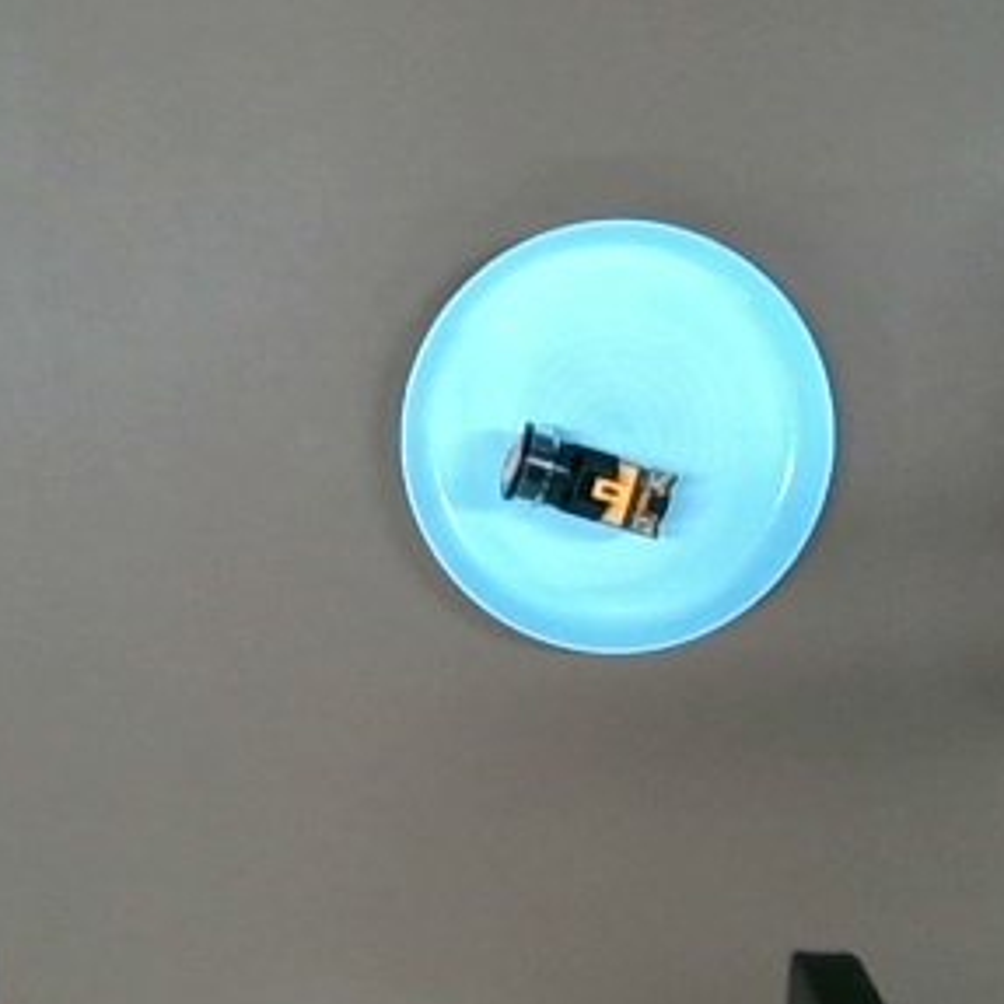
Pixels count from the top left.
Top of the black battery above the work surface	38 mm
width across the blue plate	186 mm
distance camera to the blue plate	592 mm
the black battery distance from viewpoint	564 mm
